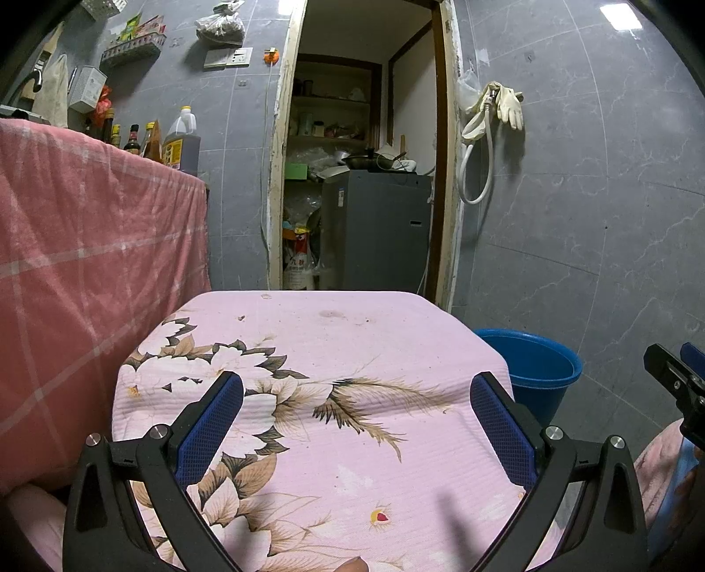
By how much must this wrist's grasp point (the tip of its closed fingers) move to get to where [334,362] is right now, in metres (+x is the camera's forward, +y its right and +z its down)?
(0.140, -0.020, 0.033)

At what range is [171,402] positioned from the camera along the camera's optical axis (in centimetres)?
18.3

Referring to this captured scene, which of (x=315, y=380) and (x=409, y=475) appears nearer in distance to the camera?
(x=409, y=475)

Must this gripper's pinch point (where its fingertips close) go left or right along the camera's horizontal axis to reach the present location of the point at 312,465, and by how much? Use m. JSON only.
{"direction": "left", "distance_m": 0.028}

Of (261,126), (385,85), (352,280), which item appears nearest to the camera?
(261,126)

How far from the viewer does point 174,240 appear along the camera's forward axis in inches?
17.82

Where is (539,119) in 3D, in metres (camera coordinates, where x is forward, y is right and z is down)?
(0.626, 0.655, -0.625)

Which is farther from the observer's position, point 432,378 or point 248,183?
point 248,183

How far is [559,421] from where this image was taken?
0.638 meters

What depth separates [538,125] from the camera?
64.0cm

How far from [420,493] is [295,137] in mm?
2242

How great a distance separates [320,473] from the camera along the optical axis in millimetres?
151

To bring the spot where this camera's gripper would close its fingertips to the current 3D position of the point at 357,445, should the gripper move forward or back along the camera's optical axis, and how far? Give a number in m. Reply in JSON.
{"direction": "forward", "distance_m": 0.050}

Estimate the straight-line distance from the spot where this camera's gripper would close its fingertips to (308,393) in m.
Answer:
0.103

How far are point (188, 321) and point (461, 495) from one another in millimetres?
381

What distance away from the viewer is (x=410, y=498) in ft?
0.433

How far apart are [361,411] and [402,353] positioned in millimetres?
102

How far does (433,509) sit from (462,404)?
0.126m

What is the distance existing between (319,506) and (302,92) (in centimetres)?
246.8

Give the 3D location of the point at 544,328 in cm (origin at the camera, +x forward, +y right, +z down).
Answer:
(75.1, 64.8, 10.6)

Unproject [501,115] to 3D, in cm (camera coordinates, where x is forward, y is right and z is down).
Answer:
(68.1, 51.4, -63.5)

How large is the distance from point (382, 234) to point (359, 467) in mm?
1288

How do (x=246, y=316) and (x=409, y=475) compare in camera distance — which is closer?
(x=409, y=475)

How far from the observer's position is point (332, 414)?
0.210 meters

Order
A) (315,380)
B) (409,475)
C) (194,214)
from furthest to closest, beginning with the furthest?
1. (194,214)
2. (315,380)
3. (409,475)

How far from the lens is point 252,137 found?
28.90 inches

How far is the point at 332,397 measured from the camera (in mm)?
215
